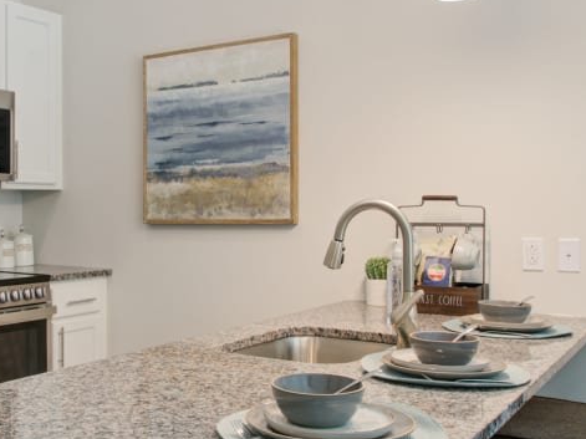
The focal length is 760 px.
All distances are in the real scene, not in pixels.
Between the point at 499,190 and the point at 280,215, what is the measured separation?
89cm

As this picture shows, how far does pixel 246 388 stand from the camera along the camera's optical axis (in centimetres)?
145

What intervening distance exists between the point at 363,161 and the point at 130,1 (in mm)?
1489

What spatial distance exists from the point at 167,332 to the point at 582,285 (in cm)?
182

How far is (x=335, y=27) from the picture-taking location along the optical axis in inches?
125

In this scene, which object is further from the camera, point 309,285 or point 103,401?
point 309,285

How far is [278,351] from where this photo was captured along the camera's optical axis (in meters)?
2.33

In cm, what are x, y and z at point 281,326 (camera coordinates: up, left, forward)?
(-32, 4, 237)

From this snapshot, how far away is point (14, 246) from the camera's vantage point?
379 centimetres

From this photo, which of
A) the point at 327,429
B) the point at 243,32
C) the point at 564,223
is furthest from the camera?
the point at 243,32

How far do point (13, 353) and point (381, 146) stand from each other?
70.9 inches

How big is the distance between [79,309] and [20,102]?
1.07 m

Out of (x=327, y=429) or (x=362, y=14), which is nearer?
(x=327, y=429)

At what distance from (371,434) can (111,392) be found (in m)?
0.54

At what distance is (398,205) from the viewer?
118 inches

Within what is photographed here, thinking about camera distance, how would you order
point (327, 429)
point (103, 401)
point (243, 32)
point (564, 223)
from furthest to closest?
point (243, 32) > point (564, 223) > point (103, 401) > point (327, 429)

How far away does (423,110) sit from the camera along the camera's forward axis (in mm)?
2995

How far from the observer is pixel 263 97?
331 cm

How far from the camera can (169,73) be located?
3.55 m

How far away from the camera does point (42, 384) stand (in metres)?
1.45

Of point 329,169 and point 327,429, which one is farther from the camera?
point 329,169

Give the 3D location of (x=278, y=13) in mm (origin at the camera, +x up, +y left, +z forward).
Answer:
(894, 67, 3297)

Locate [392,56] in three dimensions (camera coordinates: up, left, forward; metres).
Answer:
(0.64, -0.38, 3.05)
